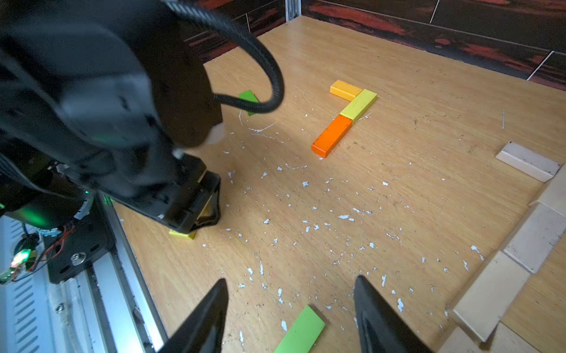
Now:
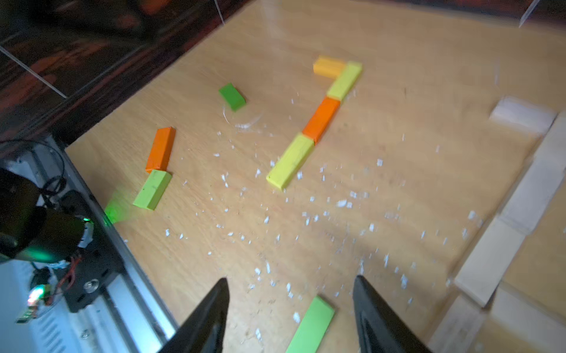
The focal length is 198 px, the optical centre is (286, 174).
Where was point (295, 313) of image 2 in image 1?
[283, 321]
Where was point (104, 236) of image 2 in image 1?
[101, 211]
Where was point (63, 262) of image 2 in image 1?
[54, 230]
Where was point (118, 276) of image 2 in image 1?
[107, 254]
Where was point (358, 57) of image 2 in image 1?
[372, 86]
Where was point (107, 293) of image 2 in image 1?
[92, 269]
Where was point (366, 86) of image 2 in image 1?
[379, 112]
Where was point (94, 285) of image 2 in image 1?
[80, 258]
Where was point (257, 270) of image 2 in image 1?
[250, 270]
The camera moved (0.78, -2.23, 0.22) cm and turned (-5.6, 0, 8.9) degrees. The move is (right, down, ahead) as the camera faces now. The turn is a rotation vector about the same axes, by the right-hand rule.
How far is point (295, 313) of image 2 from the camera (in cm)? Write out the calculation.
In image 1: (283, 321)
Lens distortion: small, but non-square pixels can throw off triangulation
Depth by eye ≈ 22.2 cm
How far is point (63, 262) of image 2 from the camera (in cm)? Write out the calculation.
In image 1: (54, 230)
Lens distortion: small, but non-square pixels can throw off triangulation
Depth by eye ≈ 27.6 cm
